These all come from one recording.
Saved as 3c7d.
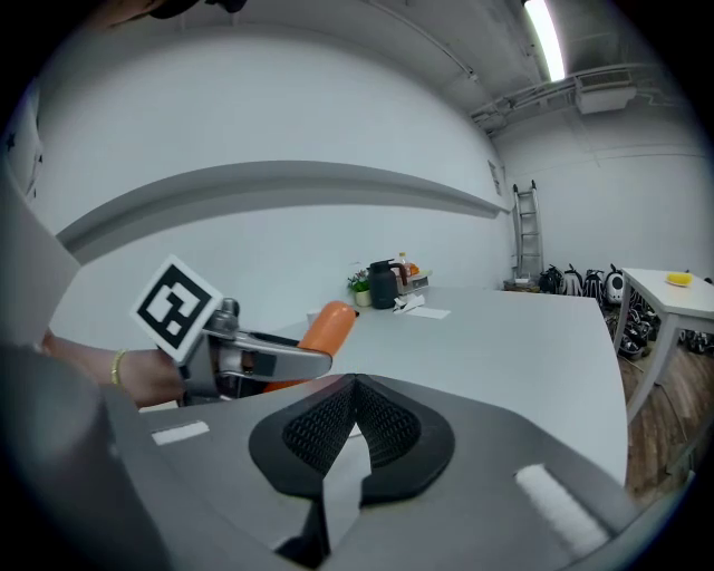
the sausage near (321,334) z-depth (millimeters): 179
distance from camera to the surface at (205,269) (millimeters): 578
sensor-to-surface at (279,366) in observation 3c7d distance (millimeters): 135
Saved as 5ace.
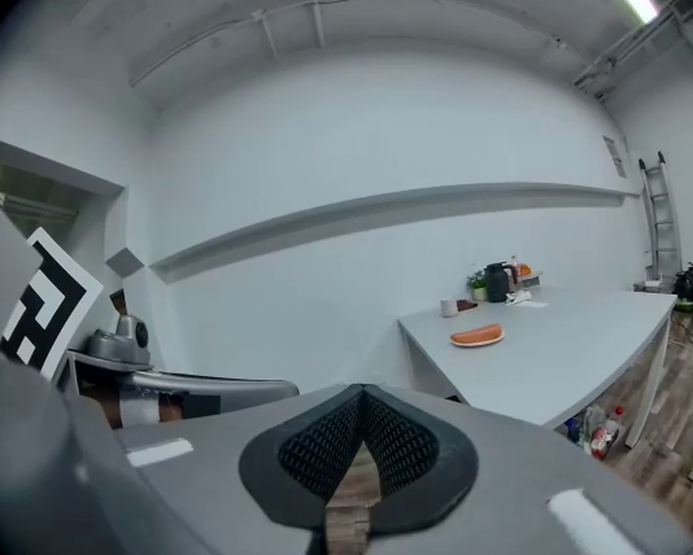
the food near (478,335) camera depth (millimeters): 527
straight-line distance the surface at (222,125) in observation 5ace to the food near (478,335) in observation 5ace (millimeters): 1958
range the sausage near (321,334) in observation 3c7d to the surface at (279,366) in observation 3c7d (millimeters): 57
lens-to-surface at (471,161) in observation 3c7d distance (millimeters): 1410
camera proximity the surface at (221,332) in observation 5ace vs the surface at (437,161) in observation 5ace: surface at (437,161) in observation 5ace
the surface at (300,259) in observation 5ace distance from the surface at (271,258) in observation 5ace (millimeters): 191
